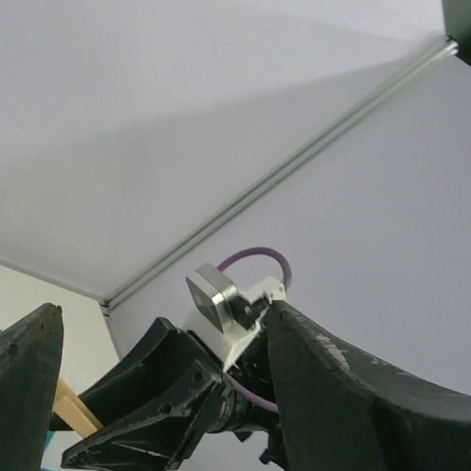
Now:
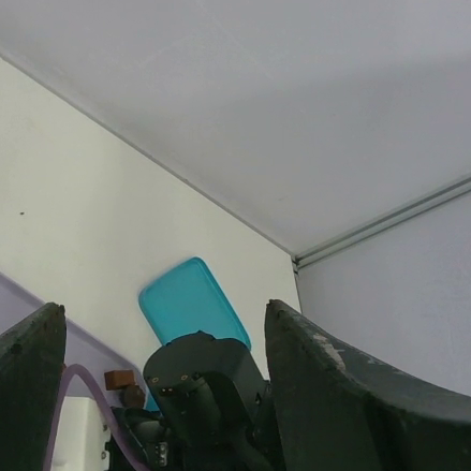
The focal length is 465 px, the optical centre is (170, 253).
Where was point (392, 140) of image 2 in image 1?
[161, 183]
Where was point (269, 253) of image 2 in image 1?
[76, 303]
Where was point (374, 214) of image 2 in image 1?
[165, 247]
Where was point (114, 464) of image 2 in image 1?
out of view
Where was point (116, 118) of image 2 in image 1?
out of view
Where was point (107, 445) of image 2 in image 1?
out of view
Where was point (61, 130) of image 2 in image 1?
out of view
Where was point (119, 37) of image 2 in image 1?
out of view
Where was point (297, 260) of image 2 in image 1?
[106, 302]
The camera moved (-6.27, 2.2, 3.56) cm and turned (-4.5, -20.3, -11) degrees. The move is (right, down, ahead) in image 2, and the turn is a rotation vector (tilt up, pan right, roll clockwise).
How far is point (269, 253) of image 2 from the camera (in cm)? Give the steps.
Match in image 1: (76, 303)
Lens distortion: small
With the camera's turn undone = (76, 303) rotated by (4.5, 20.3, 11) degrees = (237, 263)
Disparity in x = 237 - 269 = -32 px
Pixels from centre = 237 - 170 = 67 px
Depth = (focal length · move right - pixels from centre · move ahead) / disparity = (465 · (-6.27) - 67 · 3.56) / (-32) = (-2915.55 - 238.52) / (-32) = -3154.07 / (-32) = 98.6 cm
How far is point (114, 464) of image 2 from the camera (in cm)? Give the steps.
Match in image 1: out of view, so can't triangulate
Depth ≈ 34.8 cm
